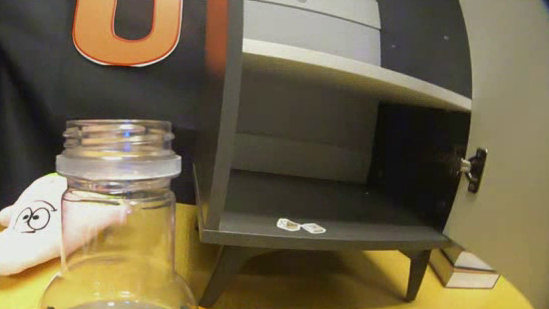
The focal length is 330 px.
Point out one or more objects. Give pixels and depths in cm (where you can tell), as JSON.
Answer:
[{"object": "soft toy", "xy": [30, 235], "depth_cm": 25.7}, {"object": "cabinet", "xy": [329, 80]}]

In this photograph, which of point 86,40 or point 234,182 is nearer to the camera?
point 234,182

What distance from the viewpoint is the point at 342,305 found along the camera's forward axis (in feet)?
1.211

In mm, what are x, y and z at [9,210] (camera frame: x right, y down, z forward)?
(-370, 92, 332)

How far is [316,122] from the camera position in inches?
21.21

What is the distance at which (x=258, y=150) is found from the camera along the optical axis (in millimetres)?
522

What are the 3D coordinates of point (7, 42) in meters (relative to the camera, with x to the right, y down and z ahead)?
(-0.605, -0.342, 0.534)

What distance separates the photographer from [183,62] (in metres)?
0.650

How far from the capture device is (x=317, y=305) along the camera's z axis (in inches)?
14.21

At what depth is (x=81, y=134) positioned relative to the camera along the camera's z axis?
0.268 feet

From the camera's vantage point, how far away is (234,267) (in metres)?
0.304

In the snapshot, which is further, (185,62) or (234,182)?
(185,62)

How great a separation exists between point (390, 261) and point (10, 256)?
57.1 centimetres

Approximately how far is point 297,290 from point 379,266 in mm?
184

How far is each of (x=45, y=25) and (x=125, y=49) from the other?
0.224 m

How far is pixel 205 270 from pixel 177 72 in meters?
0.471

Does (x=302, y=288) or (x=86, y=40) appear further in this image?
(x=86, y=40)

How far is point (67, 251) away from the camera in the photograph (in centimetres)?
8.1
